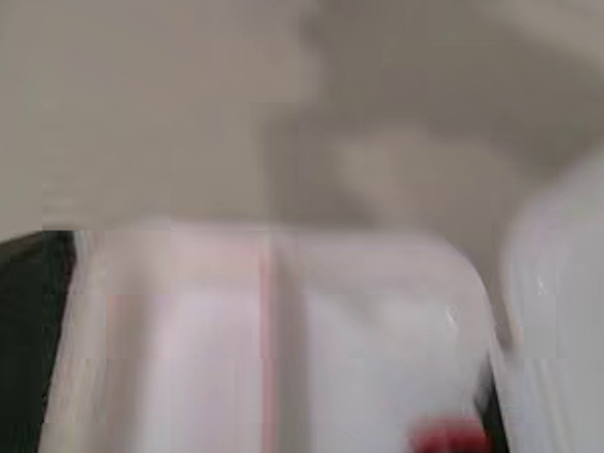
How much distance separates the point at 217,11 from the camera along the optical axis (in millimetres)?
259

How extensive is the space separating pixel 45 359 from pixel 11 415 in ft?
0.042

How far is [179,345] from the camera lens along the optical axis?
181 mm

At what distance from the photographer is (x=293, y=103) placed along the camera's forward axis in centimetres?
23.5

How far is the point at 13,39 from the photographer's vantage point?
24.1 cm

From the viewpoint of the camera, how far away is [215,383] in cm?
17.6

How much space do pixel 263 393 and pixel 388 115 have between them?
9.8 centimetres

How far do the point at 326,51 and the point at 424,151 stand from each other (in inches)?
2.01

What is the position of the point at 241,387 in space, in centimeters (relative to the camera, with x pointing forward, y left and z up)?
(17.6, 1.3, -3.5)

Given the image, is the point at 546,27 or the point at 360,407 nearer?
the point at 360,407

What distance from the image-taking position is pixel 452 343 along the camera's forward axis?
0.186 metres

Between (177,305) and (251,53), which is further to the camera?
(251,53)

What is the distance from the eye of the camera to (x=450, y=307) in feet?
0.630

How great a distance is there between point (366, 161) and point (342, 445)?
84 mm

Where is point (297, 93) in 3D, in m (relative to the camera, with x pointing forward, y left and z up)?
(0.238, 0.001, 0.040)

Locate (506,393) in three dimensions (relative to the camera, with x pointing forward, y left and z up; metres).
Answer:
(0.179, -0.046, -0.037)

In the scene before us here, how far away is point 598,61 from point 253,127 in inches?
4.53

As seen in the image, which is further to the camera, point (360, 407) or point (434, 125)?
point (434, 125)

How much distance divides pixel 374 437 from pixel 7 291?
109 mm

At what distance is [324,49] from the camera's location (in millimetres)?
251

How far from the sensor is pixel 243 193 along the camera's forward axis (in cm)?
21.0
